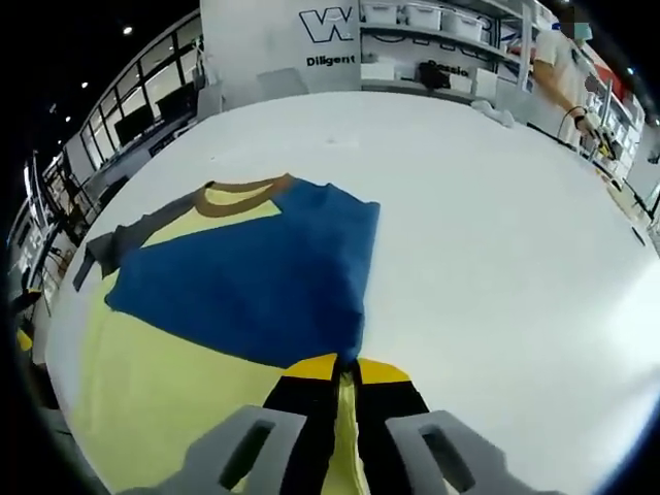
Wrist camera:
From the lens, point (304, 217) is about 19.3 cm away.
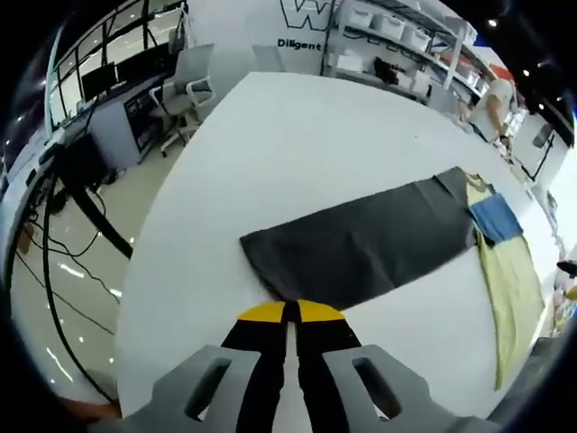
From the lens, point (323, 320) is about 8.4 cm away.
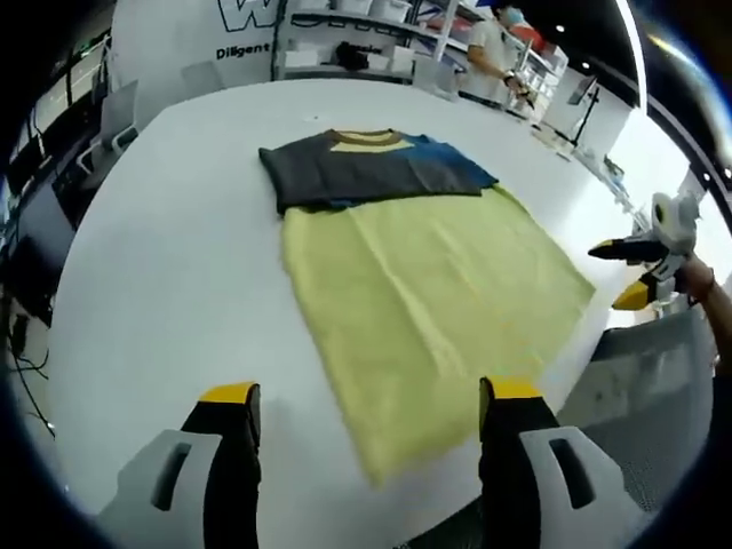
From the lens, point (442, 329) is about 18.2 cm away.
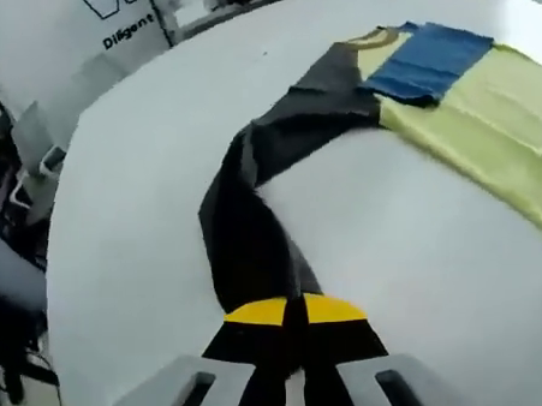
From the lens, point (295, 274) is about 14.1 cm away.
